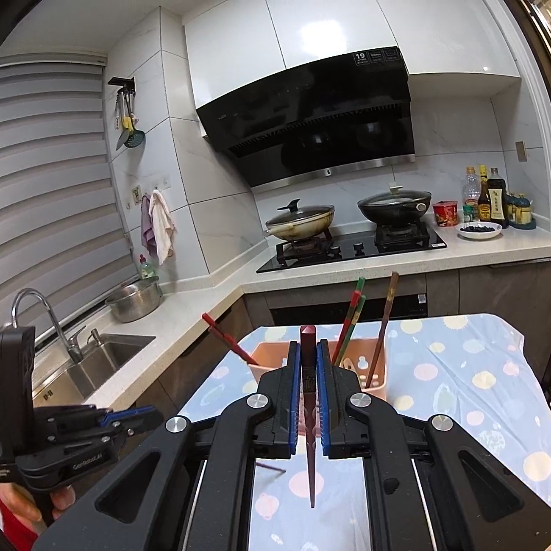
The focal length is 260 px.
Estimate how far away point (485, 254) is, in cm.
71.9
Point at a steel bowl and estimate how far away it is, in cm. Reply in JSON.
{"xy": [137, 299], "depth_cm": 86.7}
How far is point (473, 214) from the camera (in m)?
1.043
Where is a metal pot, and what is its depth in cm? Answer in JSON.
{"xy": [307, 222], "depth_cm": 106.5}
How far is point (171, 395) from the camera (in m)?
0.606
